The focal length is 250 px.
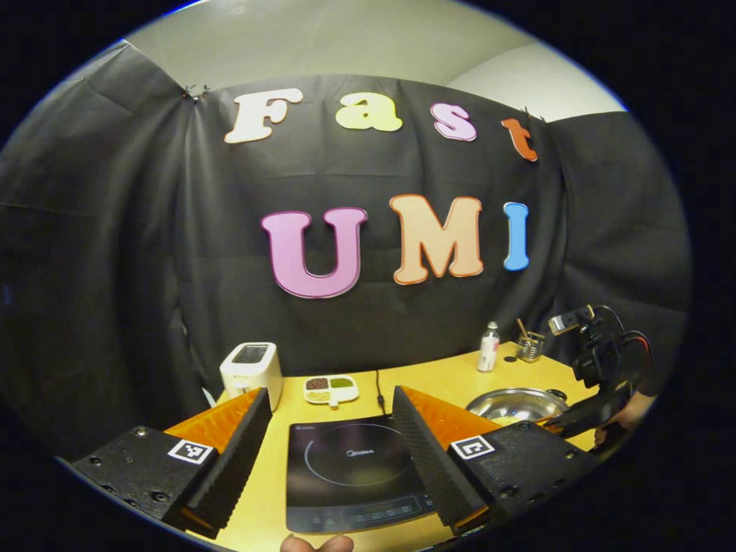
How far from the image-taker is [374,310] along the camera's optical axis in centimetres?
77.4

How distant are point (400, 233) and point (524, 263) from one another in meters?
0.539

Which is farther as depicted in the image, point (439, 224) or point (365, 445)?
point (439, 224)

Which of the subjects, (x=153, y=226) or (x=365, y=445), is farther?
(x=153, y=226)

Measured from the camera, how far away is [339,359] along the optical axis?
2.550ft

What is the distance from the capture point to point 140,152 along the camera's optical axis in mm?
392

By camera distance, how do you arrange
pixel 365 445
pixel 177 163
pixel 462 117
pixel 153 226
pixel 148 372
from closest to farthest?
pixel 365 445 < pixel 148 372 < pixel 153 226 < pixel 177 163 < pixel 462 117

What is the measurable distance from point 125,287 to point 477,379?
107.7 cm

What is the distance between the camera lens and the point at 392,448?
1.164 ft

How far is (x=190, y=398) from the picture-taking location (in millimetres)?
598

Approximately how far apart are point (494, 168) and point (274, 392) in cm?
113.0

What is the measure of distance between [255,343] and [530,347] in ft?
3.103

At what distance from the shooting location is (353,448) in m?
0.359

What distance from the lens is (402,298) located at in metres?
0.784

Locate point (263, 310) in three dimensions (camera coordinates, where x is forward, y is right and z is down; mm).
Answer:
(717, -328, 127)

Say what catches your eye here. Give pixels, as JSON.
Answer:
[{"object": "pot", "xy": [514, 402]}, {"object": "cooktop", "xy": [351, 472]}]

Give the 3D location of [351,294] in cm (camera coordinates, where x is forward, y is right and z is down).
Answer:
(75.4, -5.0, 6.6)

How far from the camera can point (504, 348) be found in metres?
0.869
